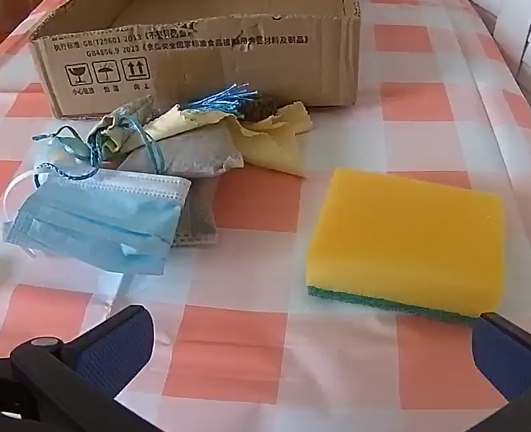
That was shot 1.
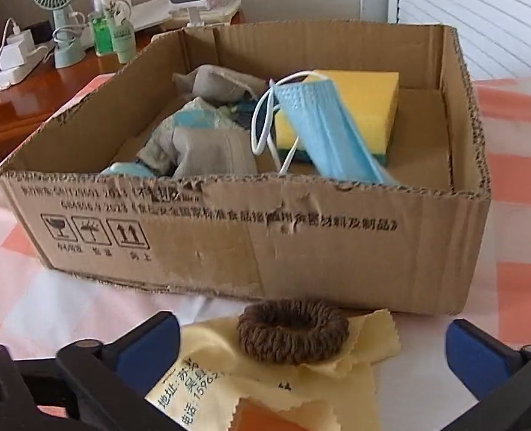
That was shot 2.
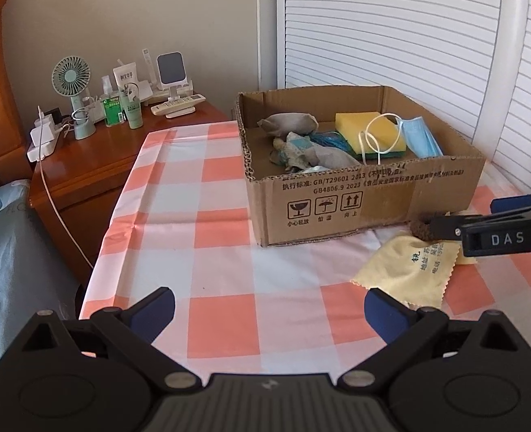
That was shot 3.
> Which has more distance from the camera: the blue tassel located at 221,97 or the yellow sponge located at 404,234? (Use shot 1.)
The blue tassel.
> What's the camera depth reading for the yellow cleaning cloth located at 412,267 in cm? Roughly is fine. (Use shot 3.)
23 cm.
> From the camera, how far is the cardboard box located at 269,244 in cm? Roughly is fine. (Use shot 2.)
19 cm.
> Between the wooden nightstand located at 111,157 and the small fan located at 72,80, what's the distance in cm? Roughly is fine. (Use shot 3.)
25 cm.
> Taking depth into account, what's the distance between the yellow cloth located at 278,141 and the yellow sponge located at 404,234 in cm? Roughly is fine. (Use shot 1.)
13 cm.
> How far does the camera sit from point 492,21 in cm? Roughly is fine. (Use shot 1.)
52 cm.
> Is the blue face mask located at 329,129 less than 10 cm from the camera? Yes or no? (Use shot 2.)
No.
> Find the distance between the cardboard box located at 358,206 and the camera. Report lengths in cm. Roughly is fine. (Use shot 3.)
27 cm.
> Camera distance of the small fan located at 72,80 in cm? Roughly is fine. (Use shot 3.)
56 cm.
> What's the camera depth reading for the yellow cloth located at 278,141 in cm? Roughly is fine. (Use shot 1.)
34 cm.
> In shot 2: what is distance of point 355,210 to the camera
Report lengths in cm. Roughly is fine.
17 cm.
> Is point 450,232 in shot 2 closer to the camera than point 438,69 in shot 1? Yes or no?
Yes.
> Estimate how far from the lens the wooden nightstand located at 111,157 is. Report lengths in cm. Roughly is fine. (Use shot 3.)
55 cm.
